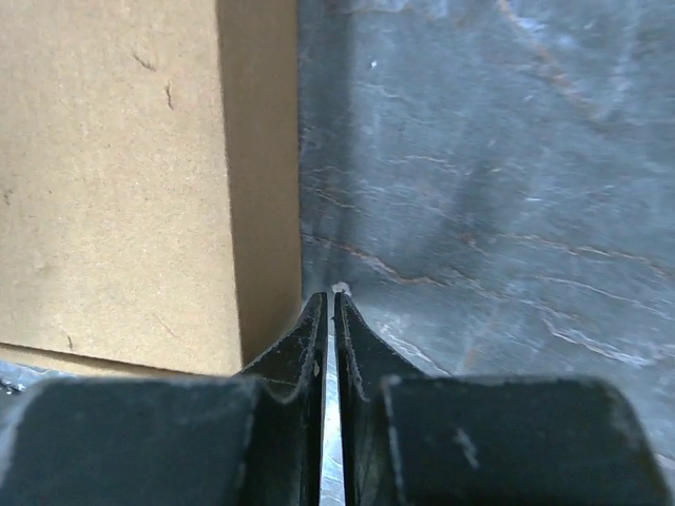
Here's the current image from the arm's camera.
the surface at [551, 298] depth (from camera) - 14 centimetres.
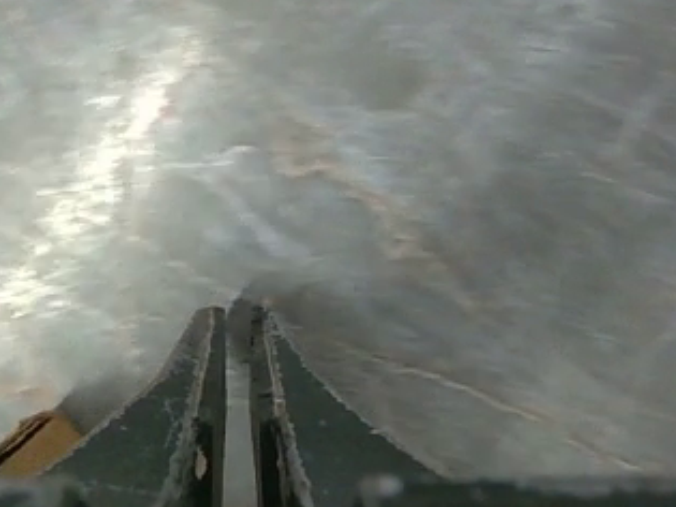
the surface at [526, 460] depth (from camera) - 16 centimetres.
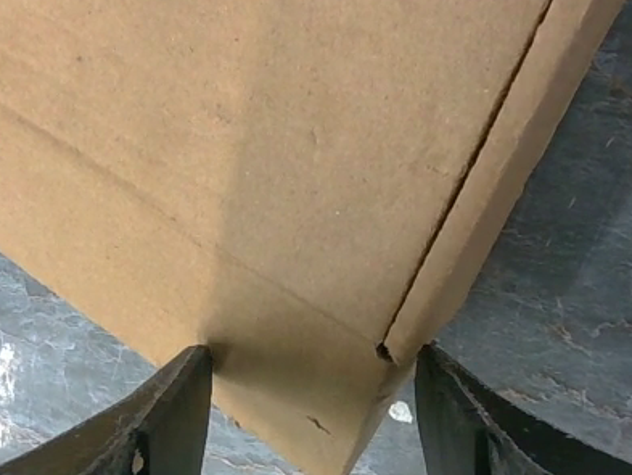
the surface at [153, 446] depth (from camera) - 9 centimetres.
